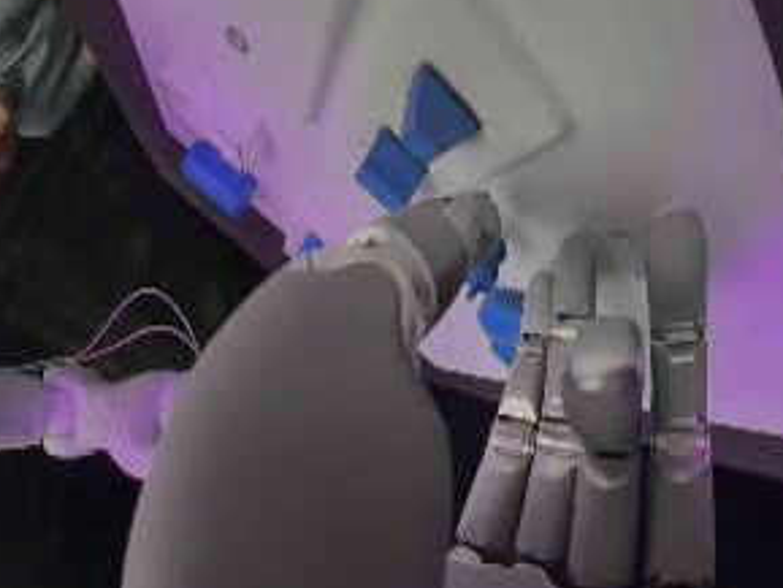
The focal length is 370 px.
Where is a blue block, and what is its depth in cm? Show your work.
Pixel: (434, 117)
Edges: (403, 139), (456, 93)
Size in the image = sqrt((456 - 403)^2 + (139 - 93)^2) = 70 px
Real size: about 1.9 cm
Distance from the camera = focal length * real size / size in the image = 370 * 1.9 / 70 = 10.0 cm
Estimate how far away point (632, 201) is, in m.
0.100
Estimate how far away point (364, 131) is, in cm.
13.8
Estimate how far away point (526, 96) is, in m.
0.085
